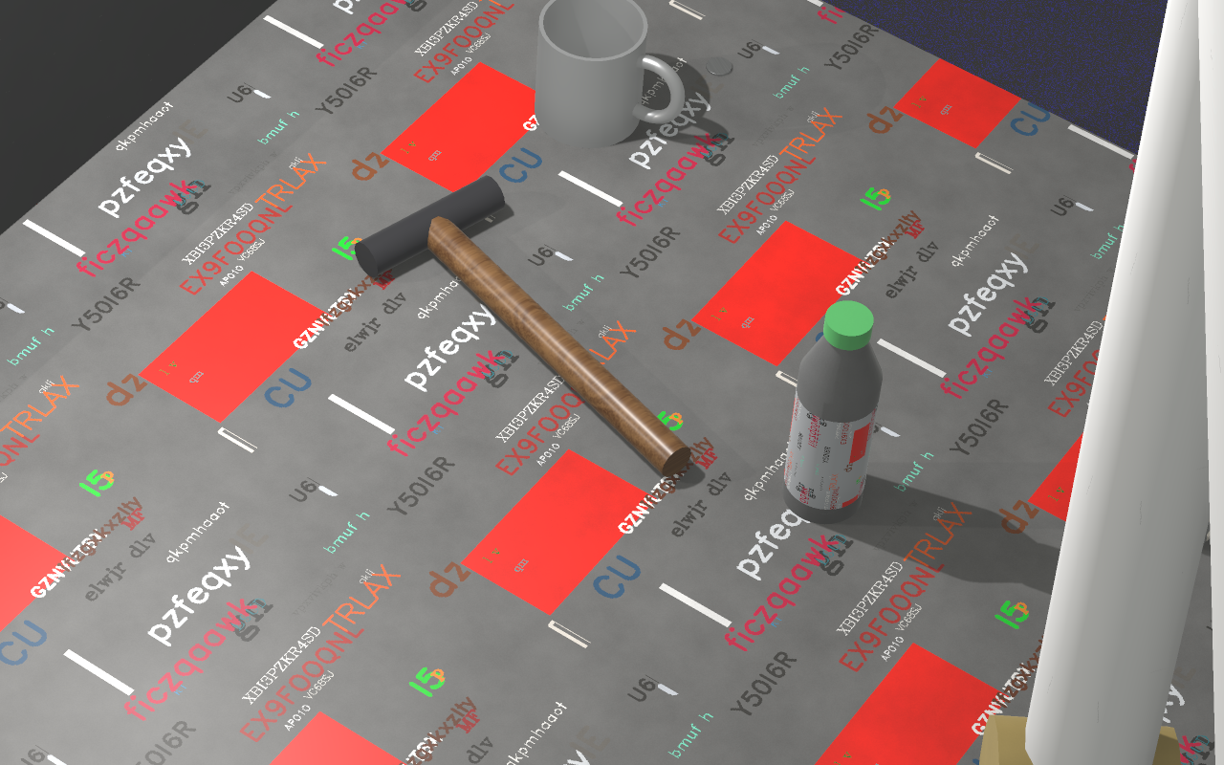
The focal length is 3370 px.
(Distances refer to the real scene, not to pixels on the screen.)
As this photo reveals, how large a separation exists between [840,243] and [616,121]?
183mm

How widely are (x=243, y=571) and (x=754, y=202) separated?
48.2 centimetres

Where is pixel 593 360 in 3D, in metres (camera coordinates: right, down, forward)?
(-0.012, -0.014, 2.243)

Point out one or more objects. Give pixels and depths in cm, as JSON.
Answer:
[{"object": "bottle", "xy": [834, 419], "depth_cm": 211.4}, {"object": "mug", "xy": [597, 73], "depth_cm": 235.8}]

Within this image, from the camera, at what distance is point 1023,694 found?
2108 millimetres

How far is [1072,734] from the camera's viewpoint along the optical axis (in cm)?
175.8

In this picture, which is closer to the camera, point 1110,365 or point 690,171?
point 1110,365

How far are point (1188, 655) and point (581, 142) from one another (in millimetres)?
584

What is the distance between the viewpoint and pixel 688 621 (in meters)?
2.132

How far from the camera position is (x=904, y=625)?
2139 millimetres

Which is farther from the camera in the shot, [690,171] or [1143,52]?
[1143,52]

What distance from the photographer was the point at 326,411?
223.3 cm

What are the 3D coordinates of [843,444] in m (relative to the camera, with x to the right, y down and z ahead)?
(0.147, 0.039, 2.132)

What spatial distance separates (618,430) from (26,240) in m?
0.439

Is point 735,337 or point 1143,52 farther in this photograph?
point 1143,52

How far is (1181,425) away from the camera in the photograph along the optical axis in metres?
1.617

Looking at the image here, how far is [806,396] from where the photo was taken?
6.939 feet

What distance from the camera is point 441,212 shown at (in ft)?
7.627
